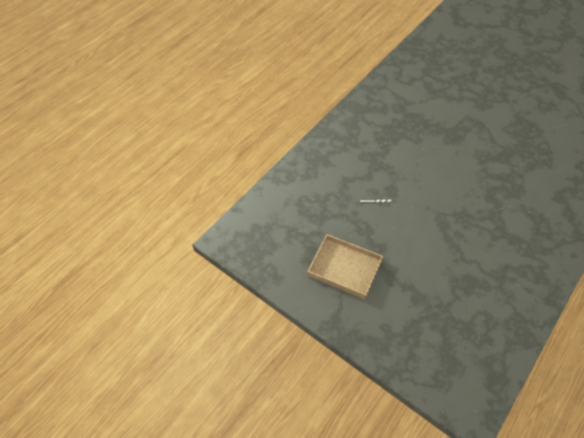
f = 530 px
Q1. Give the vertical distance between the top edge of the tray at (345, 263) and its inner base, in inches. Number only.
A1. 0.6

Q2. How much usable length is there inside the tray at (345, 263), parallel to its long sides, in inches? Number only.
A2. 4.8

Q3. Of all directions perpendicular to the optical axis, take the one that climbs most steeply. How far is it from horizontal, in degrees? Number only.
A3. 34

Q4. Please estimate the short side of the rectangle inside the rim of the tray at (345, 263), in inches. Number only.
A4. 3.8

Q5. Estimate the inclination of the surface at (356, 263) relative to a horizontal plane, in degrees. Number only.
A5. 0

